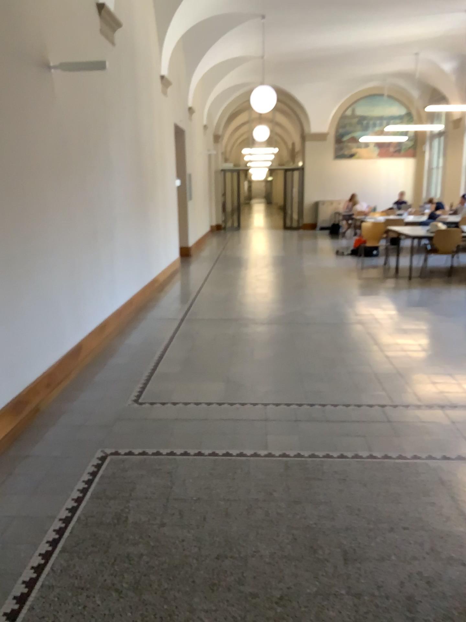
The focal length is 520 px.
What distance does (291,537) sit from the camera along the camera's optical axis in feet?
7.50

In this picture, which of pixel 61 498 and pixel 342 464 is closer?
pixel 61 498

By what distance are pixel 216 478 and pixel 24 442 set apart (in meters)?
1.27

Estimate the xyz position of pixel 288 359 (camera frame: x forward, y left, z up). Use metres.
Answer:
(4.59, -0.50, -0.49)

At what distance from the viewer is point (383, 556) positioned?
7.09 feet

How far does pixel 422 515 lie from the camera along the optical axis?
2424mm

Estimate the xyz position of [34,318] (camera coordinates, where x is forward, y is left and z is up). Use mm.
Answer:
(3617, 1371, -98)

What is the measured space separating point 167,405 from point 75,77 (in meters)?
2.89

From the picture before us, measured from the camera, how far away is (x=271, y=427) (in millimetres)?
3324

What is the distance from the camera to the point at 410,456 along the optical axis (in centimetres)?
294

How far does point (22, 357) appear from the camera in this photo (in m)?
3.44

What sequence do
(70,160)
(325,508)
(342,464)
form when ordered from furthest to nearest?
1. (70,160)
2. (342,464)
3. (325,508)

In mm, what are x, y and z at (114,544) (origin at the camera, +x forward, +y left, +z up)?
(2256, 509, -1036)

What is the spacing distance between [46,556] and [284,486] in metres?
1.16

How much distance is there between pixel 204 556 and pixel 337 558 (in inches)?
21.7

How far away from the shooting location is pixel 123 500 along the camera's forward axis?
2555 millimetres

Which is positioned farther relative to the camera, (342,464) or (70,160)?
(70,160)

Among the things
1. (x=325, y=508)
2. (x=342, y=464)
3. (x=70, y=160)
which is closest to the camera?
(x=325, y=508)

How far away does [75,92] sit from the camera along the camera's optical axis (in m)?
4.45

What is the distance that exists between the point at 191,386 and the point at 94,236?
6.07 feet

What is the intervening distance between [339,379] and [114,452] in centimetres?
191

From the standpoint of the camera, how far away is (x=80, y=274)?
4.52 metres
